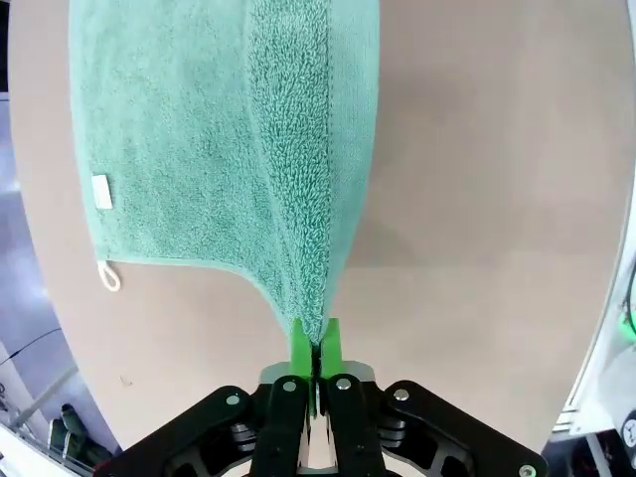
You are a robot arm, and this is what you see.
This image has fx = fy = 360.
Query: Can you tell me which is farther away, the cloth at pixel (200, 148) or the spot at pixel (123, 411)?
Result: the spot at pixel (123, 411)
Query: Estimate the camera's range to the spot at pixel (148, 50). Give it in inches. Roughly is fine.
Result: 9 in
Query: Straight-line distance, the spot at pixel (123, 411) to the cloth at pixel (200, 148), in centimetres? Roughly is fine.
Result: 40 cm
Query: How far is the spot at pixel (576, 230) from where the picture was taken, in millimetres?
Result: 214 mm
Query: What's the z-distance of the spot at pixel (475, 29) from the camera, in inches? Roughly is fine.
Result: 7 in
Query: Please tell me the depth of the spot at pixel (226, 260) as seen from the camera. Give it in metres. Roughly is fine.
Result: 0.28 m
